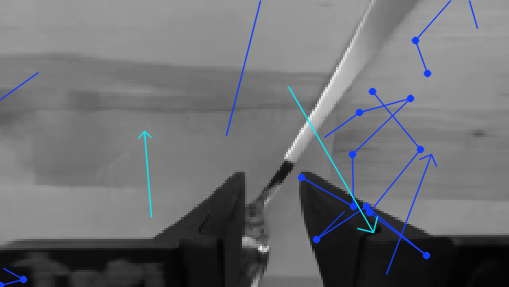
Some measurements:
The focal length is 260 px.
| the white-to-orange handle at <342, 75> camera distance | 114 millimetres |
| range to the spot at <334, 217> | 73 millimetres |
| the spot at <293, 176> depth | 123 millimetres |
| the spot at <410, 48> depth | 113 millimetres |
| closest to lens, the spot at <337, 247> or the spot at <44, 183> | the spot at <337, 247> |
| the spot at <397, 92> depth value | 116 millimetres |
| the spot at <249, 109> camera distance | 118 millimetres |
